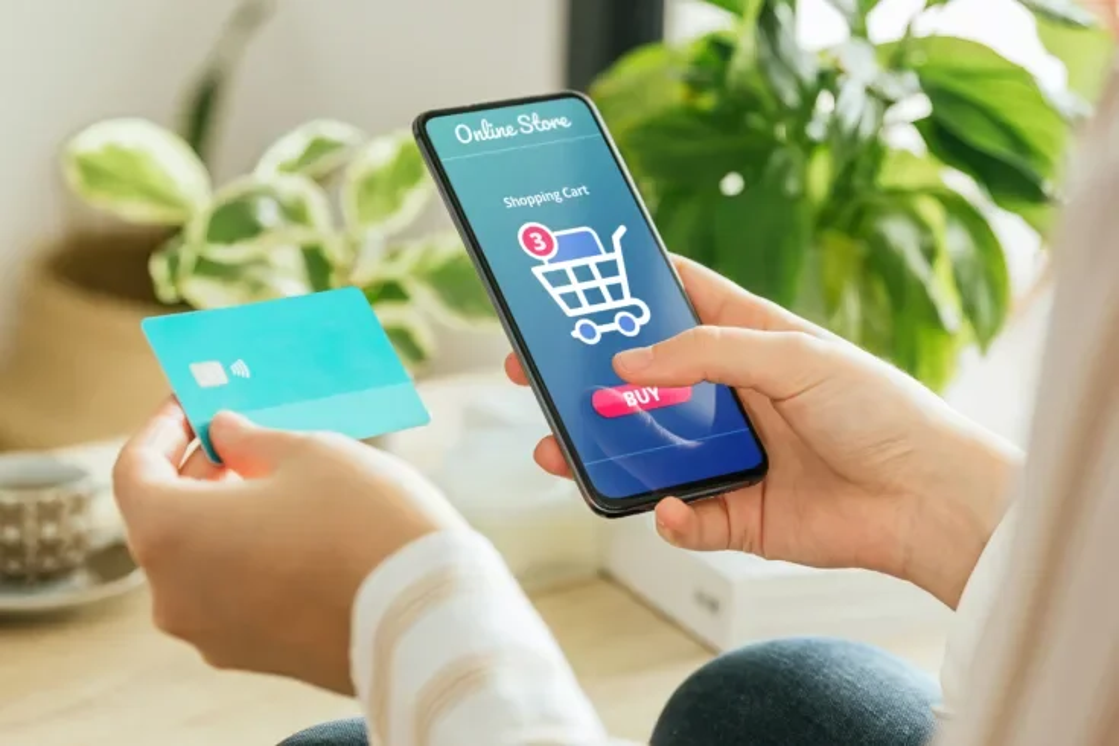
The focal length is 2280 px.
> For a two-finger grasp, how wide is the smartphone seen at (586, 297)? Give it in cm. Number only.
6.2
> Can u tell how long the teal credit card seen at (290, 367) is
Give it in cm. Number only.
9.3
> Could you tell me how long the smartphone seen at (586, 297) is in the real world? Give it in cm. Number only.
15.5
> Measure the straight-line distance from the teal credit card seen at (290, 367) to the smartphone seen at (586, 297). Give it in cm. Number only.
10.7
